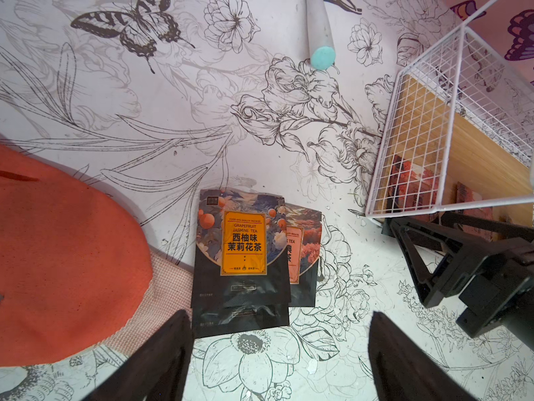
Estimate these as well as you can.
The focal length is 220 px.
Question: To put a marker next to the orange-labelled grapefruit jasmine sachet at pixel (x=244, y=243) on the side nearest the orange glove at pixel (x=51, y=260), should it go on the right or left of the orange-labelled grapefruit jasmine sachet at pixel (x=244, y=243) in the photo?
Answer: left

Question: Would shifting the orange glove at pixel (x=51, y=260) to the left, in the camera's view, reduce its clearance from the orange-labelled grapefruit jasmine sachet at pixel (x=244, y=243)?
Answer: no

